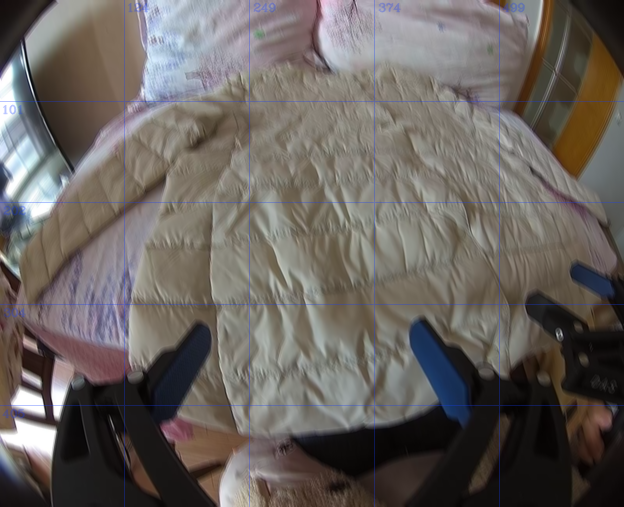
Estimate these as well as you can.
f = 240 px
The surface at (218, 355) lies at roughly 13 cm from the camera.
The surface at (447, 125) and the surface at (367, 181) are 23 cm apart.
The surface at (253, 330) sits 14 cm from the camera.
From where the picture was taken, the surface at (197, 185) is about 20 cm away.
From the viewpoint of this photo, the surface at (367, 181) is 19 cm away.
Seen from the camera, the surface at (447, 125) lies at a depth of 28 cm.
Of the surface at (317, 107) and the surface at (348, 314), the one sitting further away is the surface at (317, 107).
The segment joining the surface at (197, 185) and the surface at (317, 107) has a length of 20 cm.
